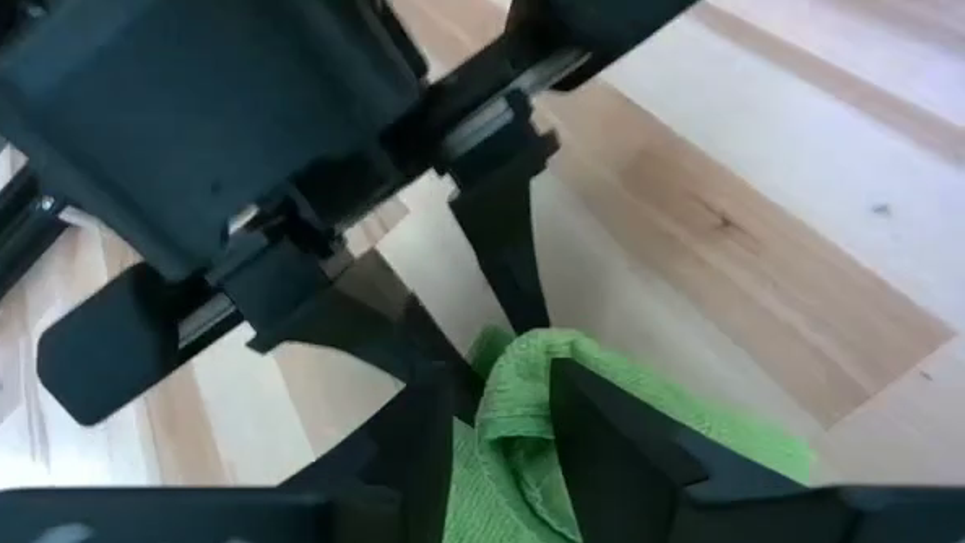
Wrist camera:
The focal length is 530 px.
Relative to the camera, the soft light green microfiber towel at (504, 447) sits at a depth of 130 mm.
In the left-right direction, the soft light green microfiber towel is displaced from the claw by 3 mm right.
To aim directly at the soft light green microfiber towel, the end effector must shift, in its own camera frame, down.
